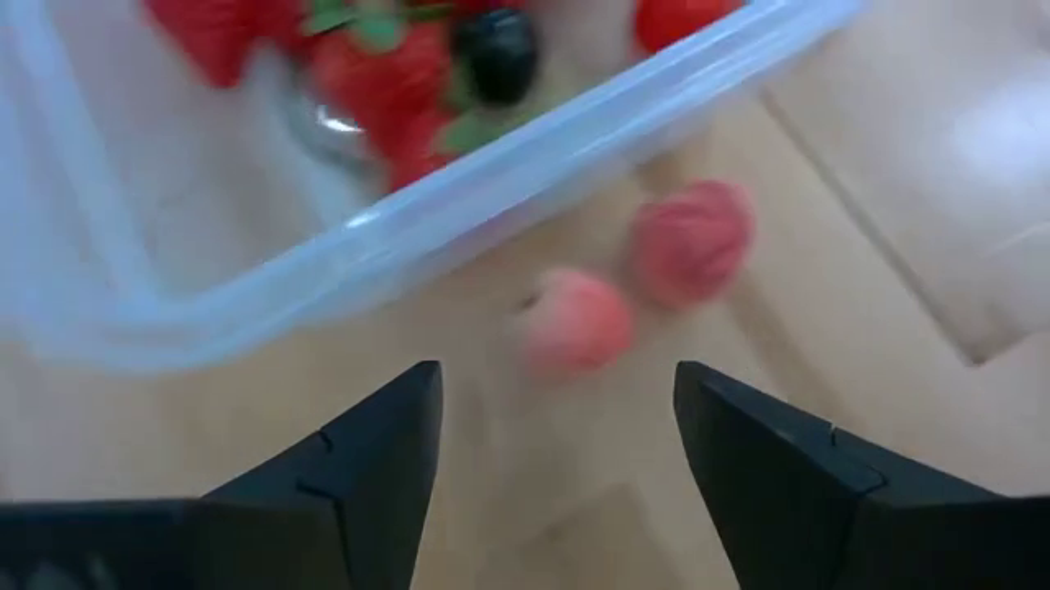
Compared with the pink fruit at [694, 228], which side edge of the frame is the strawberry at [209, 25] closer to, left or right? left
If this image were rotated a full 360 degrees, on which side of the dark cherry at [494, 38] would the pink fruit at [694, 228] be, right or left? right
Once the image is turned upside down by a half-turn rotation, is the dark cherry at [494, 38] on the right or left of the strawberry at [209, 25]? left
